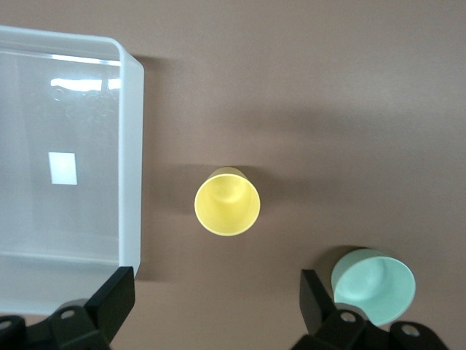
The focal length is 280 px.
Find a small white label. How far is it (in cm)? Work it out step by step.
Pixel: (62, 162)
Opposite edges: (61, 153), (64, 184)
Size in pixels = sqrt((64 - 61)**2 + (184 - 153)**2) = 31 px
True size ~ 4.5 cm
Distance = focal length * true size / size in pixels = 280 * 4.5 / 31 = 40.6 cm
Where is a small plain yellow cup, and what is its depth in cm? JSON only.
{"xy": [227, 202], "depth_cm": 41.5}
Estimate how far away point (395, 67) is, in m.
0.38
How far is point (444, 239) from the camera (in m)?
0.45
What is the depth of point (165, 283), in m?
0.45
